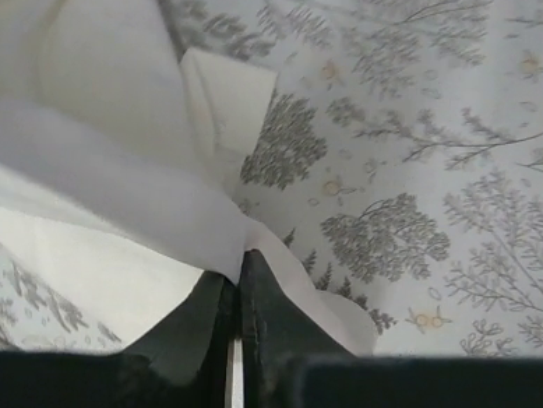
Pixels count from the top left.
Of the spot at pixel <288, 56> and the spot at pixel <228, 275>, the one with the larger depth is the spot at pixel <288, 56>.
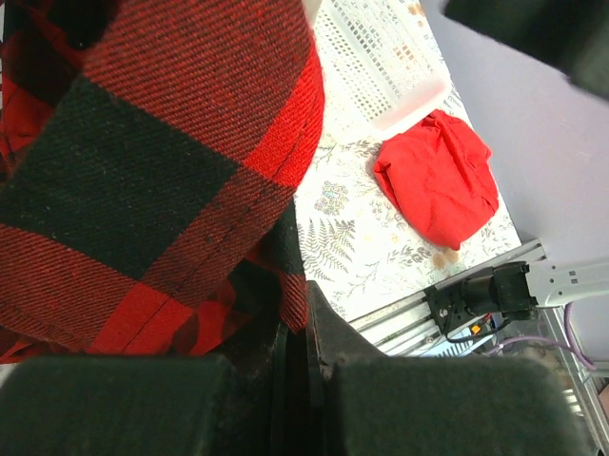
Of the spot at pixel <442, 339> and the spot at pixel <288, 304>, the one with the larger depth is the spot at pixel <442, 339>.
